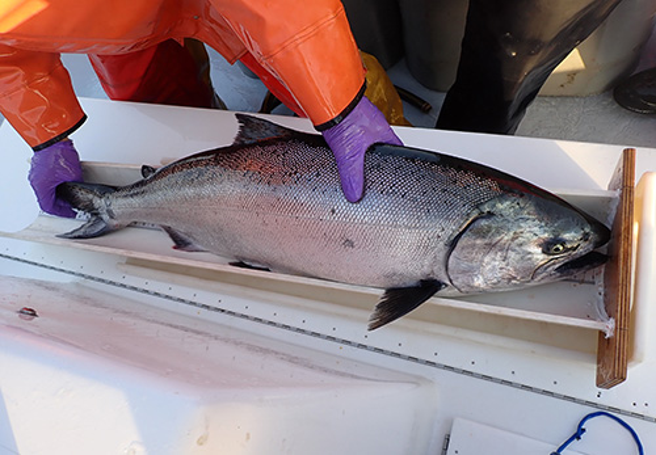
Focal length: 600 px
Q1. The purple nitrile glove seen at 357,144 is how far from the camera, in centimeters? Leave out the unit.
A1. 81.2

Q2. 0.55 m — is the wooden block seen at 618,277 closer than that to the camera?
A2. no

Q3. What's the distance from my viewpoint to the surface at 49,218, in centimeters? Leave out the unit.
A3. 116.5

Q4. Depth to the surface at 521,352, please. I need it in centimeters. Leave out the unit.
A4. 84.8

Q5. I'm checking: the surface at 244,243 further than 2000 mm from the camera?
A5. no

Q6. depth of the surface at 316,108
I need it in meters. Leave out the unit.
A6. 0.789

